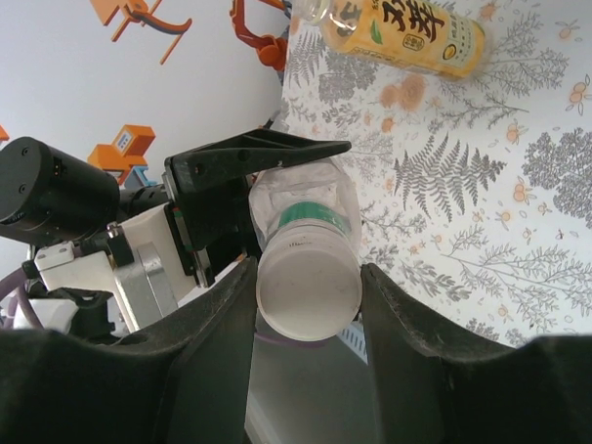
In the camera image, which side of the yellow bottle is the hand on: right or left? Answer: left
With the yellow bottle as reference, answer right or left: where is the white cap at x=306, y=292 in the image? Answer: left
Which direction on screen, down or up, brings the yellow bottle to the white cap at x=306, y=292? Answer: down
